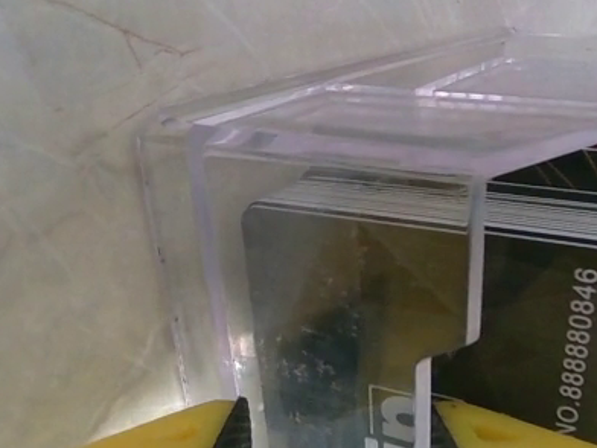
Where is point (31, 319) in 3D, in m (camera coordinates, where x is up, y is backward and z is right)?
(-0.013, -0.085, -0.037)

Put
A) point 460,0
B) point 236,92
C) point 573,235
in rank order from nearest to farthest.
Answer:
point 573,235 → point 236,92 → point 460,0

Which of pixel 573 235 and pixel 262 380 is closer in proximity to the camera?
pixel 573 235

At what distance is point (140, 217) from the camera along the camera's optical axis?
91mm

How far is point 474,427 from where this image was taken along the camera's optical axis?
78 millimetres

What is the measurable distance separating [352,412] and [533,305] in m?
0.03

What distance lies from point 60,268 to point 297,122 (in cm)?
4.2

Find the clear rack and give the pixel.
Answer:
(338, 127)

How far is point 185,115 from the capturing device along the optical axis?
9.0cm

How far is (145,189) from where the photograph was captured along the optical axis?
0.09 m

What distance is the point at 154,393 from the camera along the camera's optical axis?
101 millimetres

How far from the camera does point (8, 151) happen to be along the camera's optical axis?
0.08 metres

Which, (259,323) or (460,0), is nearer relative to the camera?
(259,323)

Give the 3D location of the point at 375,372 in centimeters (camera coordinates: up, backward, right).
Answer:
(-2.2, -9.0, 1.2)

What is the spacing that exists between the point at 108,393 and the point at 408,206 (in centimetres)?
5.5

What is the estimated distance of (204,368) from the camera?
0.350ft

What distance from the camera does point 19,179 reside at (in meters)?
0.08

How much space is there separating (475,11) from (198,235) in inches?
3.10
